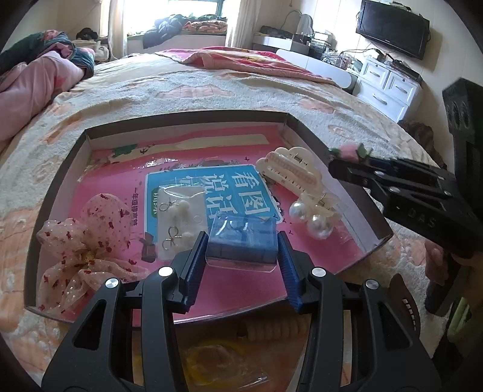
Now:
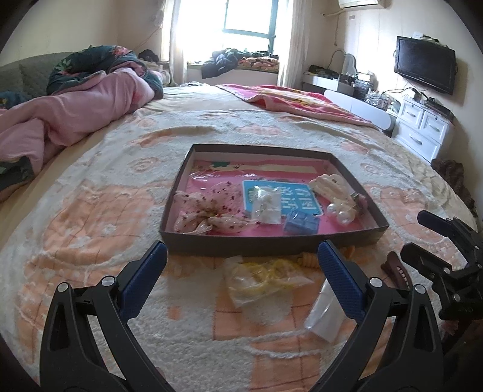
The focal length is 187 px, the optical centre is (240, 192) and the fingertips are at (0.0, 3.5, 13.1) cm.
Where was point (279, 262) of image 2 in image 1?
[204, 351]
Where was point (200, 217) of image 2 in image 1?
[70, 269]
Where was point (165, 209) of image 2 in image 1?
[28, 260]
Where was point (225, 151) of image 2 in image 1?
[132, 129]
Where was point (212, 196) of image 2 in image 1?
[86, 223]
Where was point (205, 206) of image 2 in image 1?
[73, 247]
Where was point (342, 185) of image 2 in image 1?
[312, 166]
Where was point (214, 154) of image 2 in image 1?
[118, 136]
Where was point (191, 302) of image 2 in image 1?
out of view
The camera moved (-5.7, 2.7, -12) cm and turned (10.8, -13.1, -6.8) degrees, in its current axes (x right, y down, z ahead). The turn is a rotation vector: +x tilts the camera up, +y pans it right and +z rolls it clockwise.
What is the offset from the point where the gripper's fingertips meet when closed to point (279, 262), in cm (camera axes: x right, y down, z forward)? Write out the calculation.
Same point in image 1: (204, 351)
Lens distortion: too large to triangulate
Depth ~ 18.1 cm
Right of the camera ~ 4.0 cm
Down from the camera ~ 7.3 cm
From the fingertips = (right, down, depth) - fingertips = (4.0, 7.3, 18.1) - (0.0, 3.5, 13.1) = (4.0, 3.8, 5.0) cm
Between the fingers? no
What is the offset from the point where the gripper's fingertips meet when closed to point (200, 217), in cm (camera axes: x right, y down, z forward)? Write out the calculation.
Same point in image 1: (70, 269)
Lens distortion: too large to triangulate
Depth ~ 21.3 cm
Right of the camera ~ -4.7 cm
Down from the camera ~ 2.9 cm
From the fingertips = (right, down, depth) - fingertips = (-4.7, 2.9, 21.3) - (0.0, 3.5, 13.1) = (-4.7, -0.6, 8.2) cm
Between the fingers? no
